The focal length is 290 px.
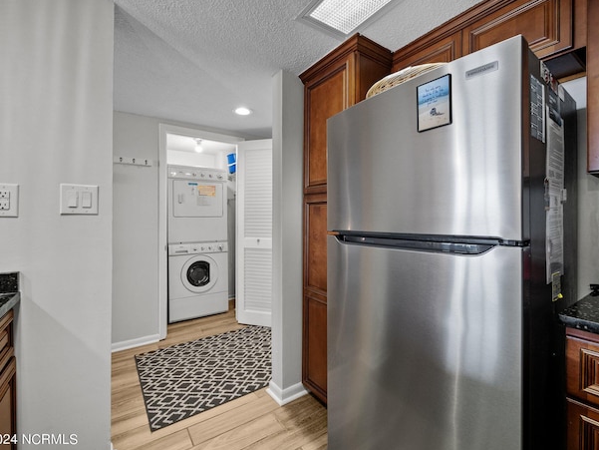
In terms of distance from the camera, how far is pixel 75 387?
128 centimetres

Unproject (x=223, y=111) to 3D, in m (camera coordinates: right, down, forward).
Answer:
(-0.77, -1.15, 2.87)

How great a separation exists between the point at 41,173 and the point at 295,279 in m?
1.51

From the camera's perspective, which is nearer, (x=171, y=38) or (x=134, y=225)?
(x=171, y=38)

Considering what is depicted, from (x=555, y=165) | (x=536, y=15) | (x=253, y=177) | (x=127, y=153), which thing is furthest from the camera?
(x=253, y=177)

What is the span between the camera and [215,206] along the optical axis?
390cm

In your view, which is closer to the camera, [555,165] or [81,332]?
[555,165]

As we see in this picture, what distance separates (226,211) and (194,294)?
3.89 ft

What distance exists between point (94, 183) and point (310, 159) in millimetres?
1284

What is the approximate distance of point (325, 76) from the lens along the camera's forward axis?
6.18ft

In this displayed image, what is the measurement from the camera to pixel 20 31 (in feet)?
3.87

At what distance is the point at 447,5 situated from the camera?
1.37 metres

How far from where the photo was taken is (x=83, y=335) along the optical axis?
4.26 ft

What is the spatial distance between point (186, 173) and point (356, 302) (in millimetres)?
3095

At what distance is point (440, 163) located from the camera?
93 centimetres

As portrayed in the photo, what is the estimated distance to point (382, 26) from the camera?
153 cm

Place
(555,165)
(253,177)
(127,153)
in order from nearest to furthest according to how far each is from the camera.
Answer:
(555,165) < (127,153) < (253,177)

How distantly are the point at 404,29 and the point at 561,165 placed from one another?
1037mm

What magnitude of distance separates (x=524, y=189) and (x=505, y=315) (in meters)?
0.35

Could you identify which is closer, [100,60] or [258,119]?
[100,60]

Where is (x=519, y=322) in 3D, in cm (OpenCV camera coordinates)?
(58, 26, 77)

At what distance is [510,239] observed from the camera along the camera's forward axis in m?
0.79

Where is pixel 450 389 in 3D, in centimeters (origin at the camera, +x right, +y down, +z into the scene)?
(47, 51, 90)
